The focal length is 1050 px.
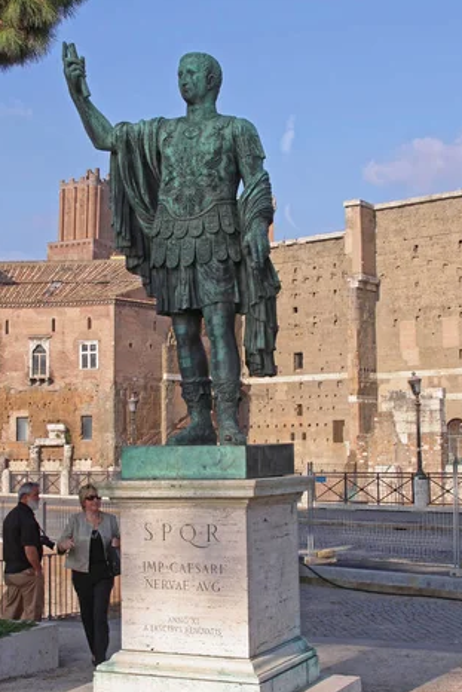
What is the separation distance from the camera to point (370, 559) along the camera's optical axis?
46.4 feet

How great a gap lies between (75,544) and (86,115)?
2993mm

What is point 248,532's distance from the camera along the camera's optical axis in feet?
16.2

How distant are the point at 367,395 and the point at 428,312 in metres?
4.15

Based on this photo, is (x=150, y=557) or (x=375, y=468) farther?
(x=375, y=468)

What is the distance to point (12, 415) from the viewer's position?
42.1 m

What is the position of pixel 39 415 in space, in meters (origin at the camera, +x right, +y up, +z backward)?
(-7.65, -2.76, -41.91)

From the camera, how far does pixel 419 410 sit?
2631cm

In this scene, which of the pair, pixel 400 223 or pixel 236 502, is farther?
pixel 400 223

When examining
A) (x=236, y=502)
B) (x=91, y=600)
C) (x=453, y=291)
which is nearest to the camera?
(x=236, y=502)

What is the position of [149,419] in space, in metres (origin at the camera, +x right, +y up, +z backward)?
(-3.38, -3.04, -43.36)

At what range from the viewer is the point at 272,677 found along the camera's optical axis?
4853 millimetres

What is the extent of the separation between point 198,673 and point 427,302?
38.4 meters

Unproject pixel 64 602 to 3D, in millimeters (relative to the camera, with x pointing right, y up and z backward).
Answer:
(-1833, -2823, -11538)

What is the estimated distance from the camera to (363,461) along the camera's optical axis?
40.4 metres

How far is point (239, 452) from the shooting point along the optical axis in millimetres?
4998

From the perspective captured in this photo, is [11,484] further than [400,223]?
No

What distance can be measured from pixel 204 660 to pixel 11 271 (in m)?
42.9

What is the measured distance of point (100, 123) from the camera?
590 cm

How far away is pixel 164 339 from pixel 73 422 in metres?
5.51

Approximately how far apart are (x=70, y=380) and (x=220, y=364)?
37.0 meters

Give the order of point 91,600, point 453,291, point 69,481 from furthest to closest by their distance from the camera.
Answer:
1. point 453,291
2. point 69,481
3. point 91,600

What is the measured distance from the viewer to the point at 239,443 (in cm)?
526
